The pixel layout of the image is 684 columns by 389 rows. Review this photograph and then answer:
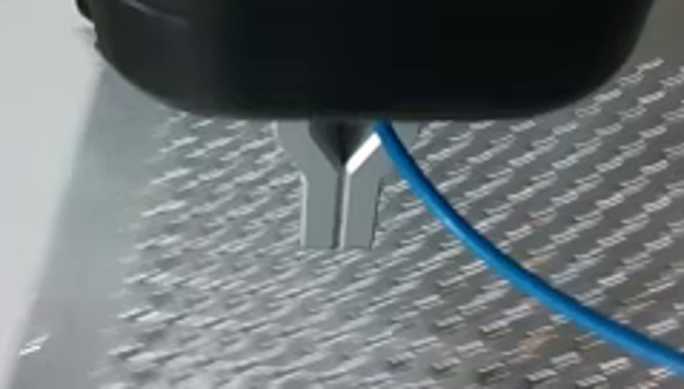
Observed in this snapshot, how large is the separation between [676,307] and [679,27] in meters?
0.15

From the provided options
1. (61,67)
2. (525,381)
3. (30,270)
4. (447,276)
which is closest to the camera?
(525,381)

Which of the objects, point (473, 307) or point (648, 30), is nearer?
point (473, 307)

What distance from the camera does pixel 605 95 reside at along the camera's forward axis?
44.8 cm

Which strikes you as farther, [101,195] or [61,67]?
[61,67]

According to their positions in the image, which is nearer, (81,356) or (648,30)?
(81,356)

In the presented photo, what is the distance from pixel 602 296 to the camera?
1.313 ft

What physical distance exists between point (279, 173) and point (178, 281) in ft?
0.25

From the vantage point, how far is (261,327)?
1.367ft

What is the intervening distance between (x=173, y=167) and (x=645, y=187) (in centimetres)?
23.8

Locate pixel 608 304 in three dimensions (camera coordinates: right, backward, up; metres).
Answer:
(0.118, -0.399, -0.049)

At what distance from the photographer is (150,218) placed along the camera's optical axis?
17.82 inches

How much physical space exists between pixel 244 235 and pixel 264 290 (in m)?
0.03

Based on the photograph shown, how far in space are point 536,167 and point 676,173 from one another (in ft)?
0.21

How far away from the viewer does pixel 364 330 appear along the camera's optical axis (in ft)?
1.34

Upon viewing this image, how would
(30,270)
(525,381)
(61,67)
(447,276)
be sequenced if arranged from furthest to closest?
1. (61,67)
2. (30,270)
3. (447,276)
4. (525,381)

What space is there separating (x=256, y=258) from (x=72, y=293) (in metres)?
0.10

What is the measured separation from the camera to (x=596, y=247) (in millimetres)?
412

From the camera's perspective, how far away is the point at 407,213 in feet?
1.42

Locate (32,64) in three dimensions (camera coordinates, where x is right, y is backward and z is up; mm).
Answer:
(-195, -535, 82)

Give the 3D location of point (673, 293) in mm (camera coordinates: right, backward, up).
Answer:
(145, -397, -43)

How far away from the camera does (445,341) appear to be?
1.315 feet

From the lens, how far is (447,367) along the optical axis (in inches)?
15.58
